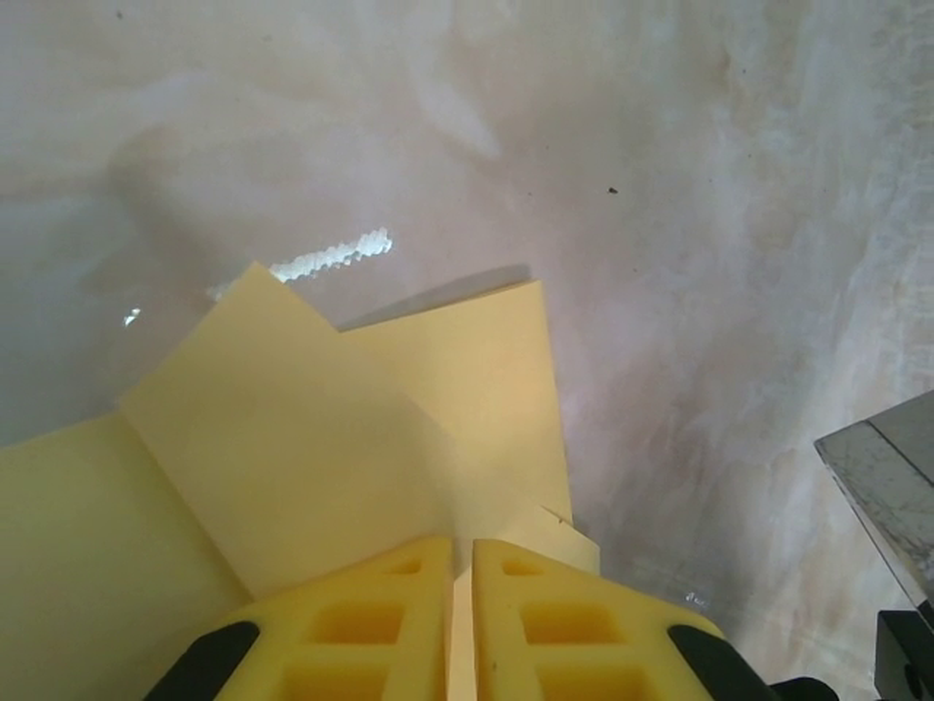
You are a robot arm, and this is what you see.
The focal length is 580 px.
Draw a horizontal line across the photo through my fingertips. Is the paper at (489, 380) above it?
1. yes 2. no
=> 1. yes
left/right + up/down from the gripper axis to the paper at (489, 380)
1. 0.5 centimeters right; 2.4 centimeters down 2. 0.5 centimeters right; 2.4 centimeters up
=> 2. 0.5 centimeters right; 2.4 centimeters up
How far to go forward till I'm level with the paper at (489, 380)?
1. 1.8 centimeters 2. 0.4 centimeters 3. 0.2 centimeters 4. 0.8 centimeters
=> 1. 1.8 centimeters
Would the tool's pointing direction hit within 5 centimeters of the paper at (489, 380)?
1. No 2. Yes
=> 2. Yes
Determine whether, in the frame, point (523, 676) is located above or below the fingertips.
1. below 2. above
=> 1. below
